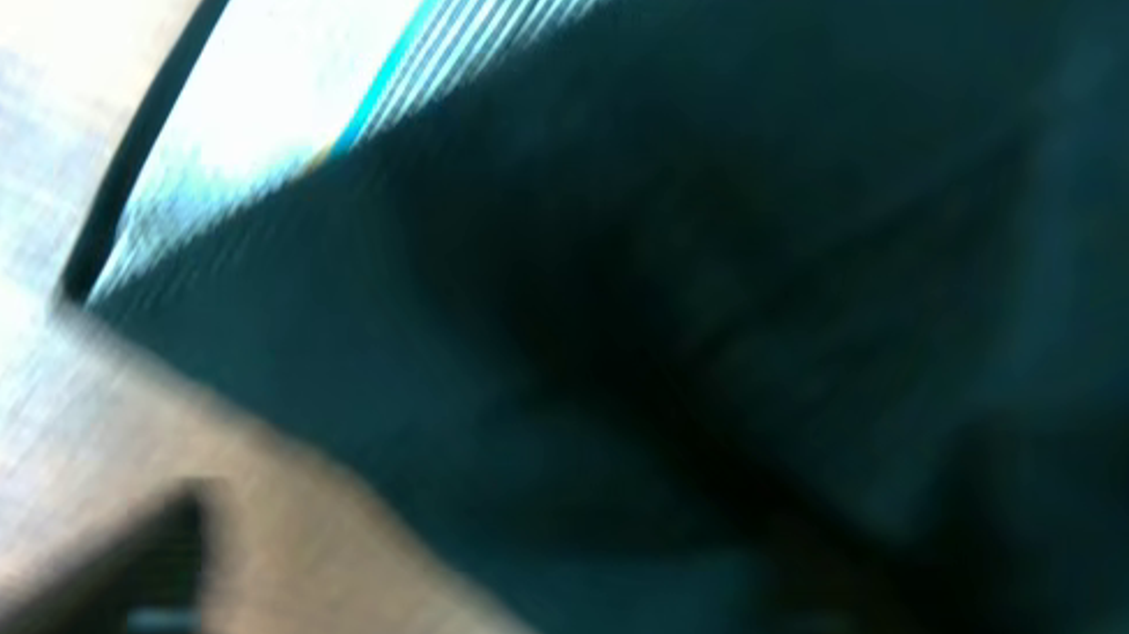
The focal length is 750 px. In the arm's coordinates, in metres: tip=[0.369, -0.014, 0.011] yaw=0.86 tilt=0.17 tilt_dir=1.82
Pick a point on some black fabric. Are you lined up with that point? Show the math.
Black fabric: pixel (787, 257)
Where the gripper would land: (478, 427)
Gap right in the picture ≈ 0.045 m
Gap up in the picture ≈ 0.027 m
Picture right, in the arm's axes = (cos(yaw), sin(yaw)) = (cos(0.86), sin(0.86)) = (0.652, 0.758)
Picture up, in the arm's axes = (-sin(yaw), cos(yaw)) = (-0.758, 0.652)
Move = gap right · picture right + gap up · picture up = 0.045 · (0.652, 0.758) + 0.027 · (-0.758, 0.652) = (0.009, 0.052) m
Goal = tip + move = (0.369, -0.014) + (0.009, 0.052) = (0.378, 0.038) m
Distance to move = √(0.009² + 0.052²) = 0.053 m
Lined up (within 0.02 m)? 0.053 ≥ 0.02, so no
